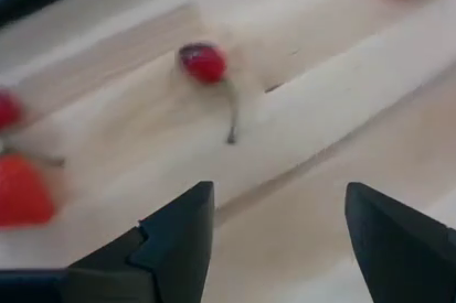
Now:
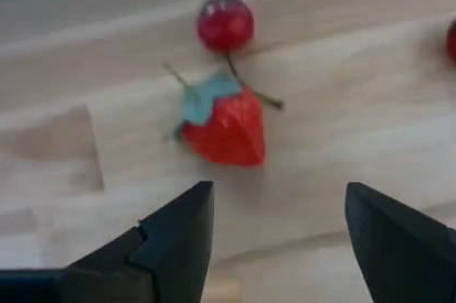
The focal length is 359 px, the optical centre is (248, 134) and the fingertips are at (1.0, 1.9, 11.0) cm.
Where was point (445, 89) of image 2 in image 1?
[202, 105]
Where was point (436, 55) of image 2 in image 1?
[186, 80]
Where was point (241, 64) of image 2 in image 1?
[20, 136]
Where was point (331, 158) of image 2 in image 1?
[118, 193]
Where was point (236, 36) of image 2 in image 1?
out of view
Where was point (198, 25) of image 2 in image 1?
out of view
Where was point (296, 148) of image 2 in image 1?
[84, 194]
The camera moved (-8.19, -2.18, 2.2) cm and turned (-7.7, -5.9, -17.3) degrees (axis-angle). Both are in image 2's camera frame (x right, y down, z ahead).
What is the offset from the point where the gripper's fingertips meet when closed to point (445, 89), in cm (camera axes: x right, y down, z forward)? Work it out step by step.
Match in image 1: (202, 105)
Lens distortion: small
Corrected for the turn = (202, 105) rotated by (7.7, 5.9, 17.3) degrees = (256, 50)
Disparity in x = 256 - 445 = -189 px
Pixels from centre = 256 - 248 = 8 px
Depth = (focal length * move right - pixels from centre * move ahead) / disparity = (359 * (-8.19) - 8 * 2.2) / (-189) = (-2940.21 - 17.6) / (-189) = -2957.81 / (-189) = 15.6 cm
Right of the camera = (x - centre x) * depth / focal length = (445 - 248) * 15.6 / 359 = 8.6 cm
Down from the camera = (y - centre y) * depth / focal length = (89 - 134) * 15.6 / 359 = -2.0 cm
Offset = (right, down, depth) - fingertips = (8.6, -2.0, 15.6) - (1.0, 1.9, 11.0) = (7.6, -3.9, 4.6) cm
Would closing now pinch that exact spot? no
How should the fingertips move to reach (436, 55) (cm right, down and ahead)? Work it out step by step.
Match in image 1: (186, 80)
Lens distortion: small
Corrected for the turn = (186, 80) rotated by (7.7, 5.9, 17.3) degrees = (248, 20)
Disparity in x = 248 - 436 = -188 px
Pixels from centre = 248 - 248 = 0 px
Depth = (focal length * move right - pixels from centre * move ahead) / disparity = (359 * (-8.19) - 0 * 2.2) / (-188) = (-2940.21 - 0) / (-188) = -2940.21 / (-188) = 15.6 cm
Right of the camera = (x - centre x) * depth / focal length = (436 - 248) * 15.6 / 359 = 8.2 cm
Down from the camera = (y - centre y) * depth / focal length = (55 - 134) * 15.6 / 359 = -3.4 cm
Offset = (right, down, depth) - fingertips = (8.2, -3.4, 15.6) - (1.0, 1.9, 11.0) = (7.2, -5.3, 4.6) cm
Would closing now pinch that exact spot? no
